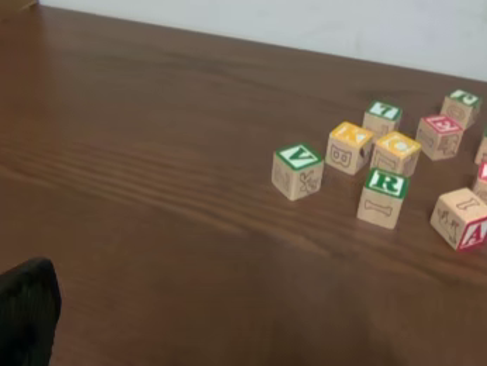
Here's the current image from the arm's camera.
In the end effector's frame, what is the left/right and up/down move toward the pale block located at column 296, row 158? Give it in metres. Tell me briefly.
Move the gripper 0.014 meters right and 0.113 meters down.

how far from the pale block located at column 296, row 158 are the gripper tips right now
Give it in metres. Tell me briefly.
0.268 meters in a straight line.

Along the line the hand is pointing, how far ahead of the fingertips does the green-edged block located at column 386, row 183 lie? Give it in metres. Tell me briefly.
Around 0.218 meters forward.

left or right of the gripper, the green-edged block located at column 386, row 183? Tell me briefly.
I'm going with right.

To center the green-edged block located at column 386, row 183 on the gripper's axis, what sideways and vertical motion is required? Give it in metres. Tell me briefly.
Shift 0.081 meters right and 0.120 meters down.

